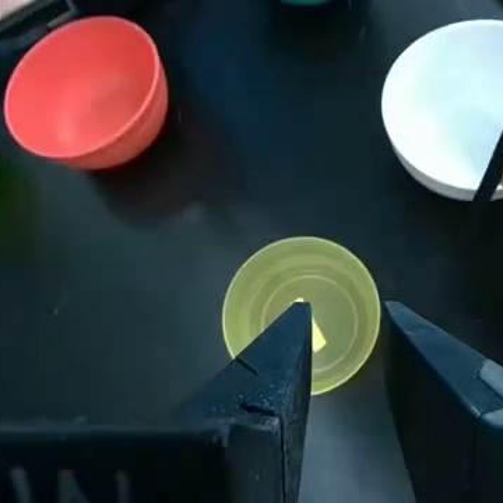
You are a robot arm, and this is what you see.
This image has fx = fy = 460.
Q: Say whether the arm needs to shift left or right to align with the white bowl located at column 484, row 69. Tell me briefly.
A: My answer: right.
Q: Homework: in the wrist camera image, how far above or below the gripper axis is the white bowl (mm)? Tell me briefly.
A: Approximately 66 millimetres up.
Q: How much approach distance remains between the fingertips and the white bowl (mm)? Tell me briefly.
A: 312 millimetres along the approach axis.
